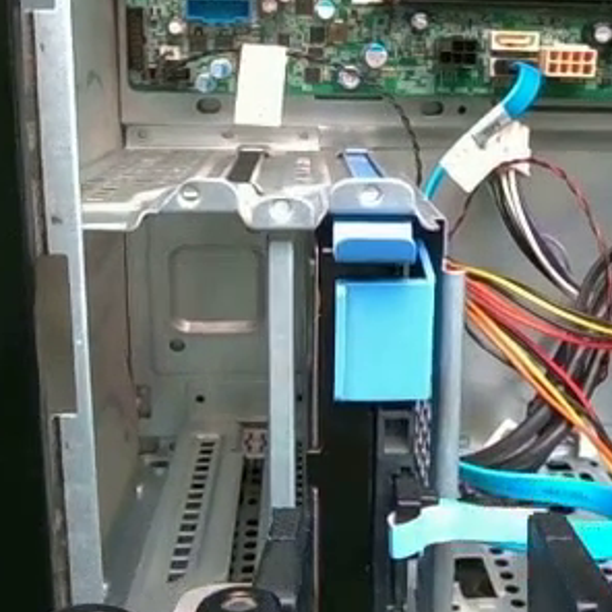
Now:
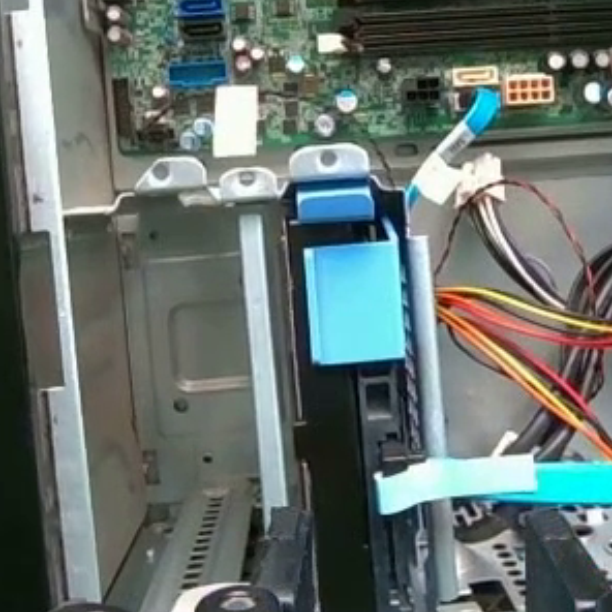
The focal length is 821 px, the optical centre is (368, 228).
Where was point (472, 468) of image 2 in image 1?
[485, 515]
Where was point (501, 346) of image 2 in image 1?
[510, 336]
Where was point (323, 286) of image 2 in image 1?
[353, 324]
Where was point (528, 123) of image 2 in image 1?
[563, 93]
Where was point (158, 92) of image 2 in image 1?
[175, 27]
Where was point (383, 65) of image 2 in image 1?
[419, 20]
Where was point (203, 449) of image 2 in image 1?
[196, 388]
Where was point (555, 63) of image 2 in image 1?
[601, 35]
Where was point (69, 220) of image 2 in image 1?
[87, 233]
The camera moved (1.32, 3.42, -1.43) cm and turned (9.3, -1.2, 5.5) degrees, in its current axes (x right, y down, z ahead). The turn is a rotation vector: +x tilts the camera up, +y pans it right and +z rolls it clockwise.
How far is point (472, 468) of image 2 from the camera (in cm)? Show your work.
Same point in image 1: (485, 515)
Lens distortion: small
Without the rotation = (485, 515) rotated by (-9.3, 1.2, -5.5) degrees = (548, 661)
Disparity in y = 661 - 468 = 193 px
Pixels from centre = 661 - 228 = 433 px
Depth = (focal length * move down - pixels from centre * move ahead) / disparity = (821 * 3.42 - 433 * (-1.43)) / 193 = (2807.82 - (-619.19)) / 193 = 3427.01 / 193 = 17.8 cm
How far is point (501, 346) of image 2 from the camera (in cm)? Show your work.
Same point in image 1: (510, 336)
Lens distortion: small
Without the rotation = (510, 336) rotated by (-9.3, 1.2, -5.5) degrees = (550, 461)
Disparity in y = 461 - 346 = 115 px
Pixels from centre = 461 - 228 = 233 px
Depth = (focal length * move down - pixels from centre * move ahead) / disparity = (821 * 3.42 - 233 * (-1.43)) / 115 = (2807.82 - (-333.19)) / 115 = 3141.01 / 115 = 27.3 cm
